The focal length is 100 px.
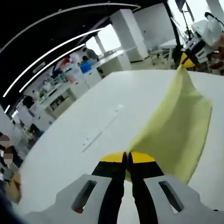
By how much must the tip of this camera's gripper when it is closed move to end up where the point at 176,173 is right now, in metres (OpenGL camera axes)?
(0.136, -0.108, -0.046)

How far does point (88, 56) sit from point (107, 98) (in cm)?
330.0

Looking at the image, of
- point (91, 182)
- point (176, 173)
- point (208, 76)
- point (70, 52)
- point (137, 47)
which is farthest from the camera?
point (70, 52)

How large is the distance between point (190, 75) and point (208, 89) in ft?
0.60

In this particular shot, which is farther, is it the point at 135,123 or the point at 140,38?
the point at 140,38

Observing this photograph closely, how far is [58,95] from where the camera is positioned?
6.455 feet

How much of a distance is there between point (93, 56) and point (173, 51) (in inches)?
108.42

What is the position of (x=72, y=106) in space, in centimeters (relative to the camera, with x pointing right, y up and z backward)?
(-36.1, 5.2, -86.4)

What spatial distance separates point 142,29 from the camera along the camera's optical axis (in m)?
3.08

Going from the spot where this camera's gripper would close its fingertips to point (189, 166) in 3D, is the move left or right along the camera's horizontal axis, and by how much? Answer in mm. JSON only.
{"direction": "right", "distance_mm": 175}

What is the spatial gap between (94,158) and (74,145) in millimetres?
165

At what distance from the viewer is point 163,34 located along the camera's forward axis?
2.69m

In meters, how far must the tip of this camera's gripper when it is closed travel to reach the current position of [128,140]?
0.22

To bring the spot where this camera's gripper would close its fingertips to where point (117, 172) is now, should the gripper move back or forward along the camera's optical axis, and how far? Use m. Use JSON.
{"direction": "back", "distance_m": 0.053}

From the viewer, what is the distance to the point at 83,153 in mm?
387

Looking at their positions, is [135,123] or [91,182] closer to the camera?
[91,182]

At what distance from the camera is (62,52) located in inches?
185.83

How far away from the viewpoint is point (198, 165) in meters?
0.15

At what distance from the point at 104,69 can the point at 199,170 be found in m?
3.53

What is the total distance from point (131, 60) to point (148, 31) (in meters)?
1.62

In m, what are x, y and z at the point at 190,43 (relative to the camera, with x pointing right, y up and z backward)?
(0.217, 0.203, -0.164)

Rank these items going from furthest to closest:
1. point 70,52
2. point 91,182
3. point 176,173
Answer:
point 70,52 → point 176,173 → point 91,182

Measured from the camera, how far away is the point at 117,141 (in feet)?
1.17

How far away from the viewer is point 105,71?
3.26m

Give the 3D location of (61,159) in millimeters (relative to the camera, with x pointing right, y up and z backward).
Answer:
(-266, -238, -420)

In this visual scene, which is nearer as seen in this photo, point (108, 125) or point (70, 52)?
point (108, 125)

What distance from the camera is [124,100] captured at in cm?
53.9
